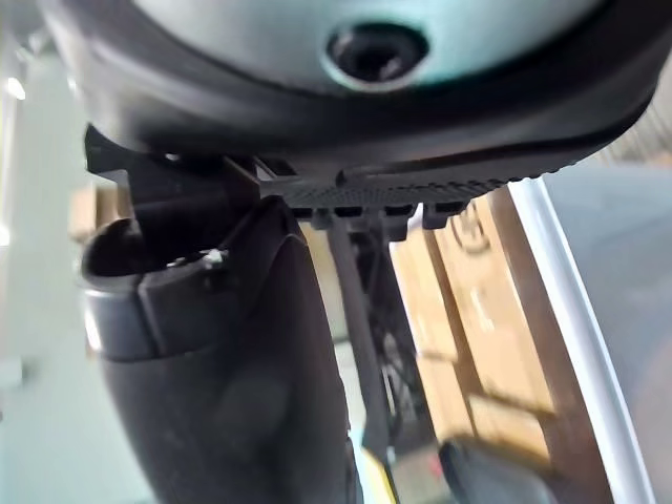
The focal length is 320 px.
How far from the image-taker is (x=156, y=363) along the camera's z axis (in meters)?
0.049

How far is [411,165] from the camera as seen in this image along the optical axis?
6.2cm

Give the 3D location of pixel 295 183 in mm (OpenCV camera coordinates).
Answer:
(-10, -17, 71)

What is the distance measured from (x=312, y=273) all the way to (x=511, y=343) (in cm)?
37.7

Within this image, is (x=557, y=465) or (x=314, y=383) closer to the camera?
(x=314, y=383)

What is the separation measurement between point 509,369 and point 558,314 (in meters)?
0.107

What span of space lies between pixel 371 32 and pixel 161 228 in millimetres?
47

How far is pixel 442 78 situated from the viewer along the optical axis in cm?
4.6

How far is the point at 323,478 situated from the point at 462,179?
0.076 meters

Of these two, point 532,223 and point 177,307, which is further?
point 532,223

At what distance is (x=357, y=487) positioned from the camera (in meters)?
0.112

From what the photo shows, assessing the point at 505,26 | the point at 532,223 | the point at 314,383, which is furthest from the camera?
the point at 532,223

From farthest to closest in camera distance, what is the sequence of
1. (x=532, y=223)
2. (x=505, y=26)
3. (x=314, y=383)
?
1. (x=532, y=223)
2. (x=314, y=383)
3. (x=505, y=26)

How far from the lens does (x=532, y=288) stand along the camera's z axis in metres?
0.349

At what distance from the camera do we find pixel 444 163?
0.062 meters

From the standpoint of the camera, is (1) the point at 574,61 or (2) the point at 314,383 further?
(2) the point at 314,383

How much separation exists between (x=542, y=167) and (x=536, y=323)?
1.126 ft

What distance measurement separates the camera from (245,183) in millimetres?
62

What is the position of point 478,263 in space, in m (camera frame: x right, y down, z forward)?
(0.168, 0.006, 0.391)

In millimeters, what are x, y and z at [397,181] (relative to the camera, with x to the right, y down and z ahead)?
(13, -18, 72)

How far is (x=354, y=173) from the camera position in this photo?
0.214ft

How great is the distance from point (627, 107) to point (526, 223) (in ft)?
0.988

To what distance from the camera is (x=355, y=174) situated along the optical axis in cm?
6.6
